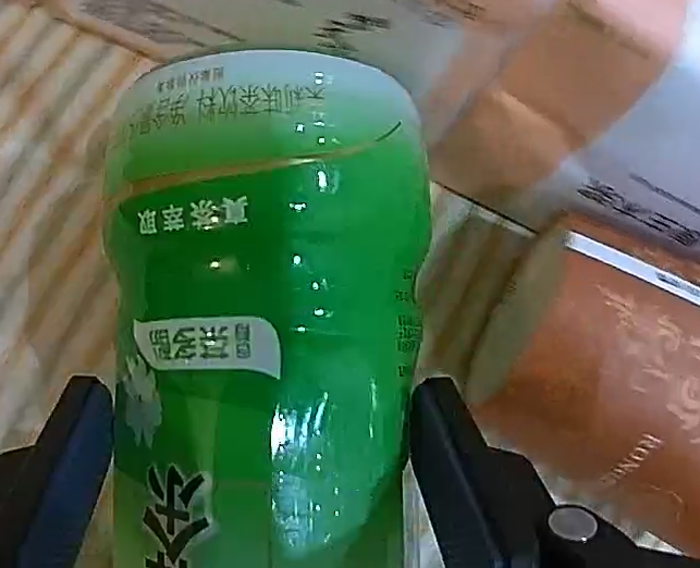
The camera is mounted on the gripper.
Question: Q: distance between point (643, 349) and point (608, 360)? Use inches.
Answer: 0.3 inches

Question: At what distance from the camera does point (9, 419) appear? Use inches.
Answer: 5.8 inches

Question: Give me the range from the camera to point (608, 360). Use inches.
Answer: 5.0 inches

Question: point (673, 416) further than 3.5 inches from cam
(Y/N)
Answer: Y

